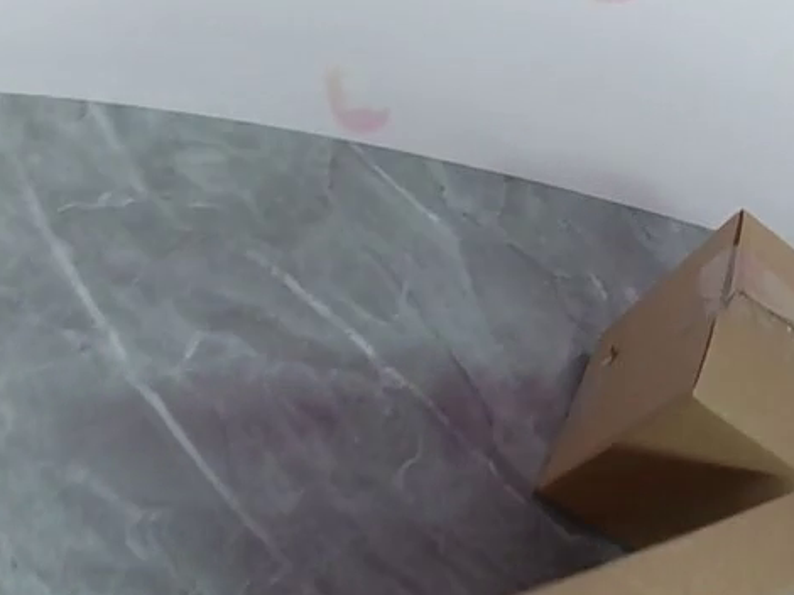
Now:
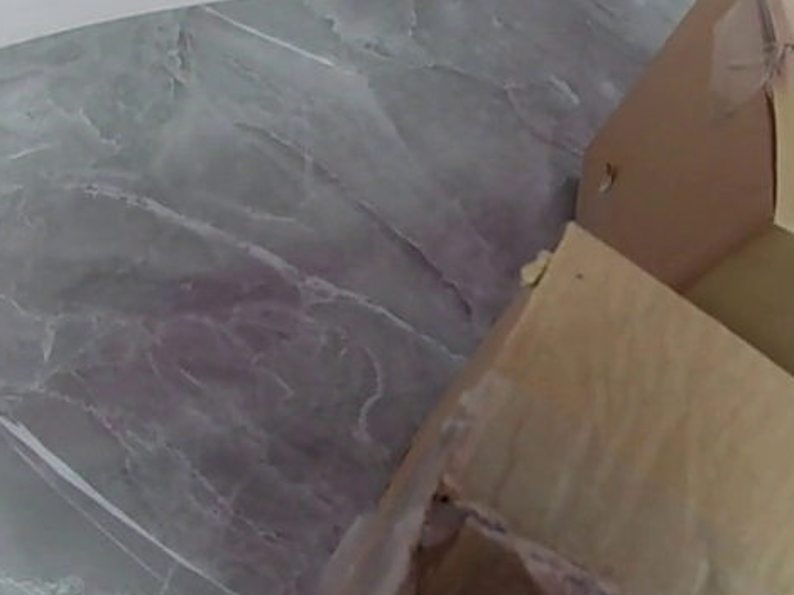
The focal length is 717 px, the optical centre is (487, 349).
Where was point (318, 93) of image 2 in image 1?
[423, 240]
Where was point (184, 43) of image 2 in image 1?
[334, 168]
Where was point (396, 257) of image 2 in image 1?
[450, 372]
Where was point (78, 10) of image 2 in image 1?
[262, 111]
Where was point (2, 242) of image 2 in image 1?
[171, 264]
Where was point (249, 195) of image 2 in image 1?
[359, 297]
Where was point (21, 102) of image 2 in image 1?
[204, 164]
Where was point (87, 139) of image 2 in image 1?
[250, 214]
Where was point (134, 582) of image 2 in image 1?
[210, 528]
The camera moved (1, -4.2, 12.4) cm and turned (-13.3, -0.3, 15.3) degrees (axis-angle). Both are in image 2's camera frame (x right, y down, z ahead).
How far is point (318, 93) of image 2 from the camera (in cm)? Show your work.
Match in image 1: (423, 240)
Lens distortion: too large to triangulate
Depth by eye ≈ 34.0 cm
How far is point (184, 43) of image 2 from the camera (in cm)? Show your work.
Match in image 1: (334, 168)
Lens distortion: too large to triangulate
Depth by eye ≈ 32.9 cm
